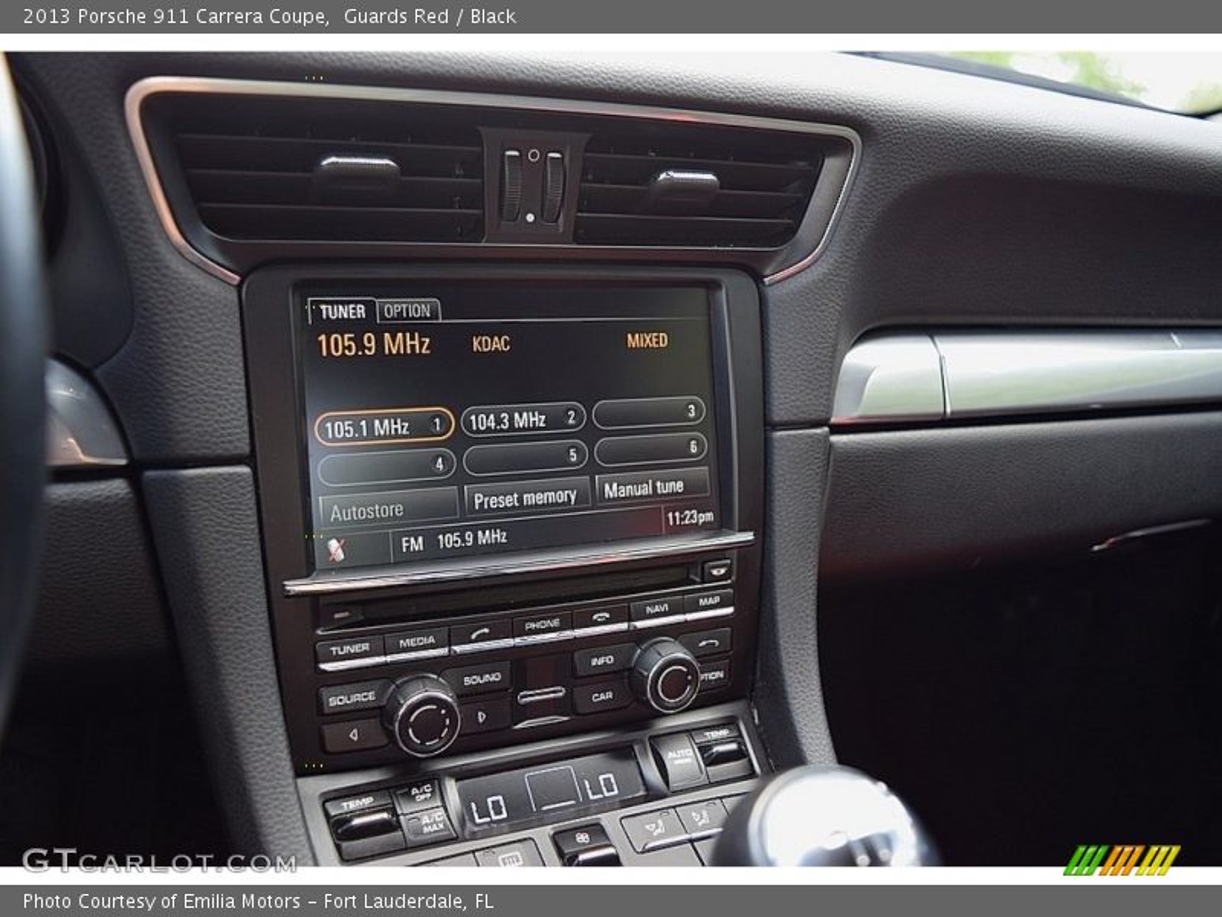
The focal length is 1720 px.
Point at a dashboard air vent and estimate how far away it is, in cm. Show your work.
Pixel: (327, 170)
Edge pixels: (165, 149), (483, 185)
Span in the image = √((483 - 165)² + (185 - 149)²) = 320 px
Real span ≈ 10.8 cm
Distance from the camera = focal length × real span / span in the image = 1720 × 10.8 / 320 = 58.0 cm
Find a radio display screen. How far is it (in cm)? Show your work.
Pixel: (506, 419)
Edge pixels: (304, 431), (714, 407)
Span in the image = √((714 - 304)² + (431 - 407)²) = 411 px
Real span ≈ 15.1 cm
Distance from the camera = focal length × real span / span in the image = 1720 × 15.1 / 411 = 63.2 cm
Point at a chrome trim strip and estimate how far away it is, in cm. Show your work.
Pixel: (472, 101)
Edge pixels: (130, 126), (857, 162)
Span in the image = √((857 - 130)² + (162 - 126)²) = 728 px
Real span ≈ 23.8 cm
Distance from the camera = focal length × real span / span in the image = 1720 × 23.8 / 728 = 56.2 cm
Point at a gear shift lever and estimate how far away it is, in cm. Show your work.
Pixel: (824, 824)
Edge pixels: (726, 823), (920, 826)
Span in the image = √((920 - 726)² + (826 - 823)²) = 194 px
Real span ≈ 6.1 cm
Distance from the camera = focal length × real span / span in the image = 1720 × 6.1 / 194 = 54.1 cm
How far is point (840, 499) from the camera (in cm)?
72.2
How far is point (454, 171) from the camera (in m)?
0.60
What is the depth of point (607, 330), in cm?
64.9
